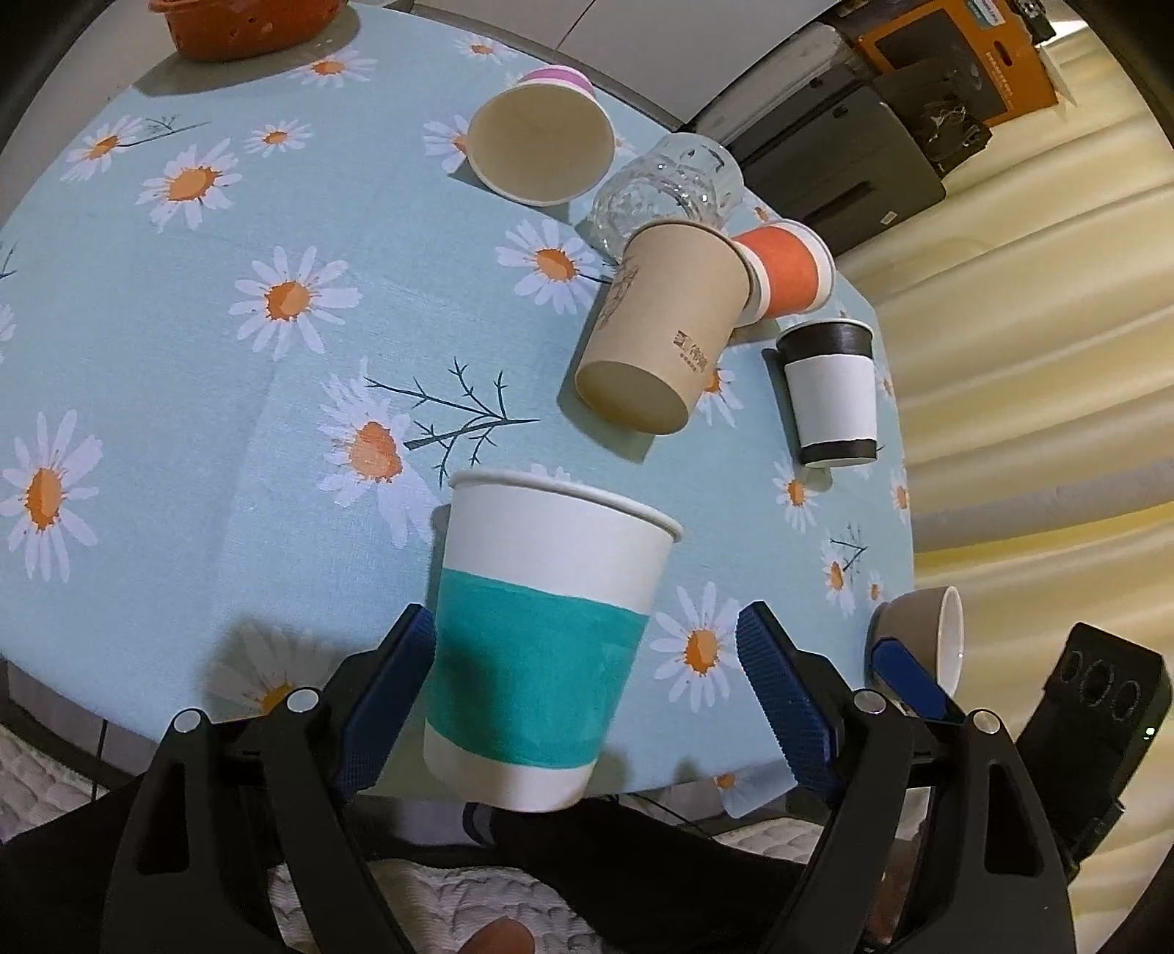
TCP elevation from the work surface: 5cm
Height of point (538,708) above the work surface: 6cm
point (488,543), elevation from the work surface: 5cm
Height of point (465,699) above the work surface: 5cm
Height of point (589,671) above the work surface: 6cm
